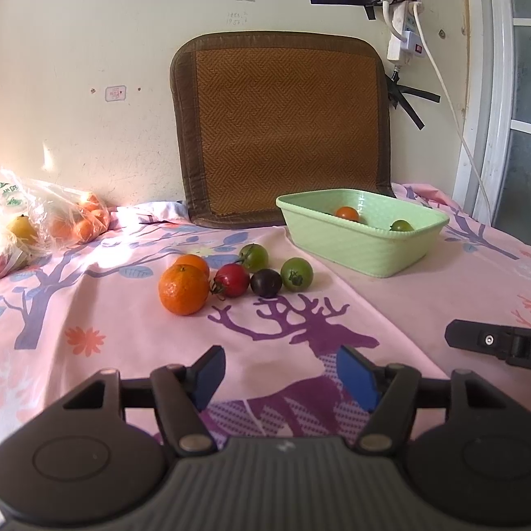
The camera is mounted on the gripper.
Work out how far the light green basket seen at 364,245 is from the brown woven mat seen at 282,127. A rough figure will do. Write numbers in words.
Twenty-nine centimetres
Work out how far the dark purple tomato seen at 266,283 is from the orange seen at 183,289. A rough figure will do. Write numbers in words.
Seven centimetres
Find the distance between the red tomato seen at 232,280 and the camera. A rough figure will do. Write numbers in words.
Twenty-four centimetres
